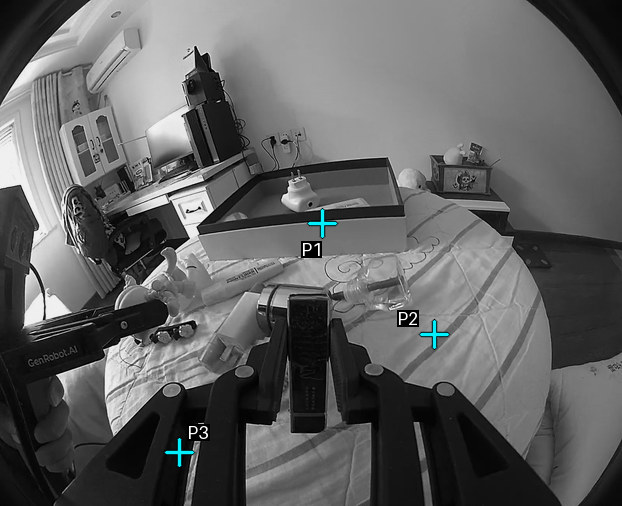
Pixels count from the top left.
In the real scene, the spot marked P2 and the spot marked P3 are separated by 0.19 meters, point to point.
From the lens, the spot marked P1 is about 0.27 meters away.
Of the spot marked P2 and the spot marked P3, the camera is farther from the spot marked P2.
